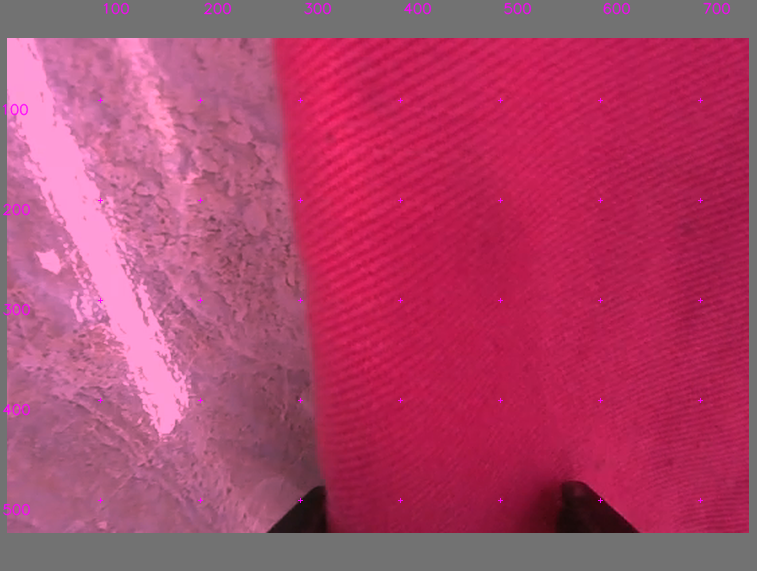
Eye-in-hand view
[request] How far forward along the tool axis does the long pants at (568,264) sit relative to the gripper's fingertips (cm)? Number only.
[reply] 1.1
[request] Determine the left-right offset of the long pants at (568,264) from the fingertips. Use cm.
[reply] right: 1.9
